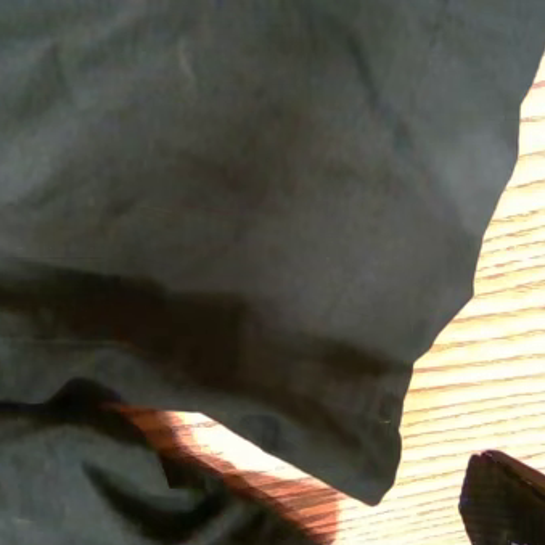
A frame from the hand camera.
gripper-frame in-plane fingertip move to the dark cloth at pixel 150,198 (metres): left 0.023, then up 0.027
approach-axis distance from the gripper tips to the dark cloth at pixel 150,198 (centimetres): 9.4
